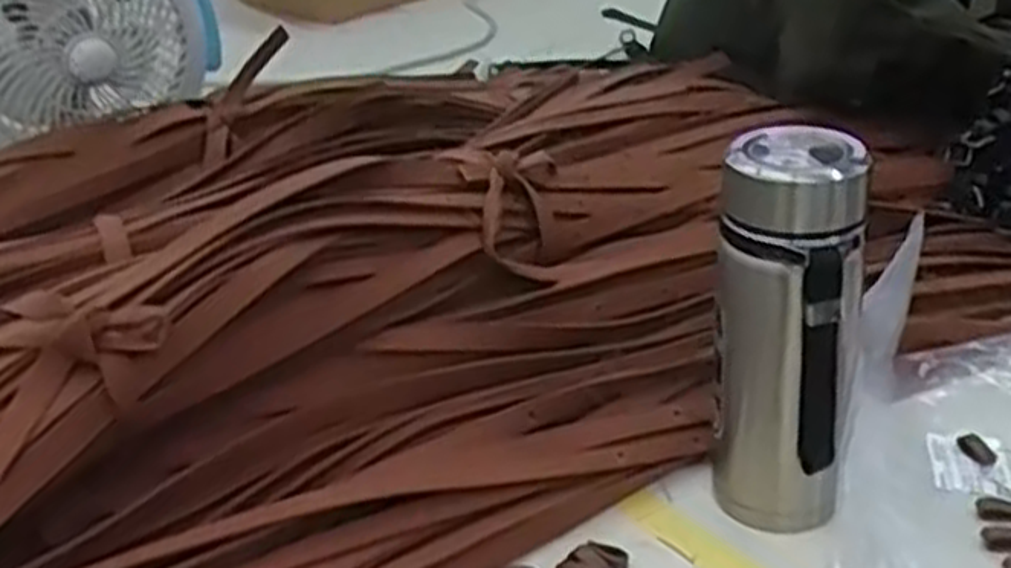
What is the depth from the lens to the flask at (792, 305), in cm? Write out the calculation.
Edge pixels: (800, 124), (771, 531)
True span parallel to the image plane ≈ 20.3 cm
Apparent span = √((800 - 771)² + (531 - 124)²) = 408 px
Focal length ≈ 1080 px
Distance from the camera = focal length × true span / apparent span = 1080 × 20.3 / 408 = 53.7 cm
